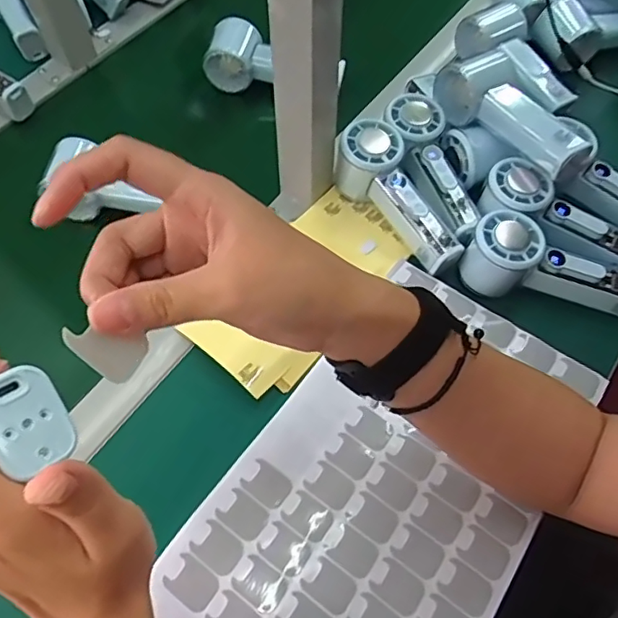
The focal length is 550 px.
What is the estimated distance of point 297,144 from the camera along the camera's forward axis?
0.49m

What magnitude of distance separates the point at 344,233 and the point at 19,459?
0.38 m

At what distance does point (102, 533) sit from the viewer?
0.671 ft

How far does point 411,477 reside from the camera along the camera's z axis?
0.41m

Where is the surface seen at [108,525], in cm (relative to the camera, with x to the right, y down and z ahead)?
(-7.5, 8.0, 20.6)

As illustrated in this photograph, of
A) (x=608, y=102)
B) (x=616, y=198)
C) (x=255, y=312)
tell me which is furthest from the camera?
(x=608, y=102)

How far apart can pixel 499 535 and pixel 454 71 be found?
0.39 m

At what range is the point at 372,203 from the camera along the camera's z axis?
534 mm

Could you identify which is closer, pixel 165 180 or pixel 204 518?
pixel 165 180

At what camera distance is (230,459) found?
43.3 cm

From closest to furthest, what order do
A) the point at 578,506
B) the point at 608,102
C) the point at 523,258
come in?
the point at 578,506
the point at 523,258
the point at 608,102

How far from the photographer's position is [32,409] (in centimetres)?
20.9

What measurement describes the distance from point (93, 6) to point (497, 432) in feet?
2.18

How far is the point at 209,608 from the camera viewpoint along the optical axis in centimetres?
35.9

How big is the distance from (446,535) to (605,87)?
0.53 metres

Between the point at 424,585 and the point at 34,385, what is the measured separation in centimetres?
28.8

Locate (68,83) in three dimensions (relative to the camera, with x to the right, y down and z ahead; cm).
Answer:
(-27.7, -26.0, 63.8)

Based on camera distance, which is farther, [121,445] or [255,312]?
[121,445]

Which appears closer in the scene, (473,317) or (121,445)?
(121,445)

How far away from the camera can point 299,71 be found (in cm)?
42.3

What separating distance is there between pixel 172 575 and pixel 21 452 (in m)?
0.21

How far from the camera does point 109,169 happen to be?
0.22 m

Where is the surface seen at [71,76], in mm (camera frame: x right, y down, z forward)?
(-274, -269, 640)
